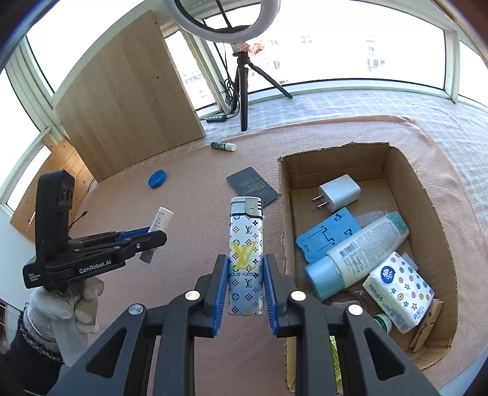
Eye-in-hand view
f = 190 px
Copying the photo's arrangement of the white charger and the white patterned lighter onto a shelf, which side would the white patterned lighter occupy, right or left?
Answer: left
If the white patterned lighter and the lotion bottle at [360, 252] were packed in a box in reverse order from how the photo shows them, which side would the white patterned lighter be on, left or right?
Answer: right
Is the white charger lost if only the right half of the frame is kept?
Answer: no
